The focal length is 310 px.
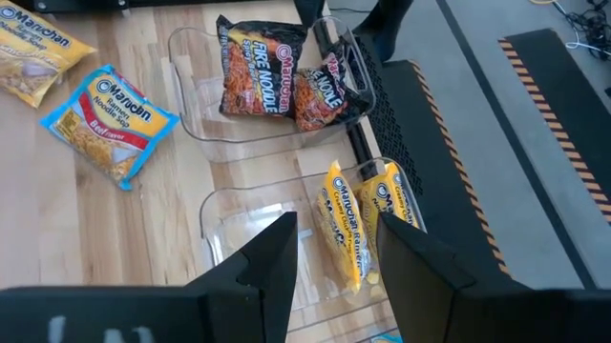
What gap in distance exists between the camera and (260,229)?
1.453 ft

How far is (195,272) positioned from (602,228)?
2.076 metres

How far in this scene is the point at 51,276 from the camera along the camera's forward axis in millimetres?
371

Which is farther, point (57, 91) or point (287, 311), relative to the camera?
point (57, 91)

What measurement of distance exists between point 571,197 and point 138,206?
203.3 cm

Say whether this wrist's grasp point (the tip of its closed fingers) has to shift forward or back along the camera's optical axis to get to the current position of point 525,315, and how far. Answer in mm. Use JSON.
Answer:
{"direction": "back", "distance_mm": 69}

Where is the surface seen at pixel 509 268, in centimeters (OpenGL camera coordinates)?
(94.3, -44.2, -141.2)

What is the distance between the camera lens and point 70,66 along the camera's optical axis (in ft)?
1.451

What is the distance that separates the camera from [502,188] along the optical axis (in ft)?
5.097

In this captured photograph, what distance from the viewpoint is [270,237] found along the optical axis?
8.3cm

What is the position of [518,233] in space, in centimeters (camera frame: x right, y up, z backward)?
(103.6, -29.6, -148.2)

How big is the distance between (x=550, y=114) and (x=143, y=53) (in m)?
2.140

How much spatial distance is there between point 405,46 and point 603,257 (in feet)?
4.921

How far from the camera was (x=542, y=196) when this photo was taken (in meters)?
1.582

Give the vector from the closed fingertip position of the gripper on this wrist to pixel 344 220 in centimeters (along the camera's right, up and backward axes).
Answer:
(3.4, -3.7, -25.3)

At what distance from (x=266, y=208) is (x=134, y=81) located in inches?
11.33

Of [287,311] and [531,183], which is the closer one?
[287,311]

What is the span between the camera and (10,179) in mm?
396

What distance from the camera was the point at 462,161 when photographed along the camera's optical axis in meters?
1.559

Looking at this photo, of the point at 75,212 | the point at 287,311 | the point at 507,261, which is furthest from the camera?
the point at 507,261

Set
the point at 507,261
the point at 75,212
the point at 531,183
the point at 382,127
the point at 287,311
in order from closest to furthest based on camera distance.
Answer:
the point at 287,311, the point at 75,212, the point at 382,127, the point at 507,261, the point at 531,183

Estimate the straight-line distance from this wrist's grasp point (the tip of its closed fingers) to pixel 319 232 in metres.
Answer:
0.357

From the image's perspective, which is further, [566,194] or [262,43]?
[566,194]

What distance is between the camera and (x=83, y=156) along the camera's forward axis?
1.392 feet

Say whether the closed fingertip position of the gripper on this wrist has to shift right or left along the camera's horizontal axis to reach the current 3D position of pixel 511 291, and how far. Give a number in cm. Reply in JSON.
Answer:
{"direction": "right", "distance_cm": 2.6}

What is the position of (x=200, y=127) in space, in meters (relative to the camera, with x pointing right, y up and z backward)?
(-0.164, 0.072, -0.475)

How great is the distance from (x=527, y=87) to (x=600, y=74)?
0.608 metres
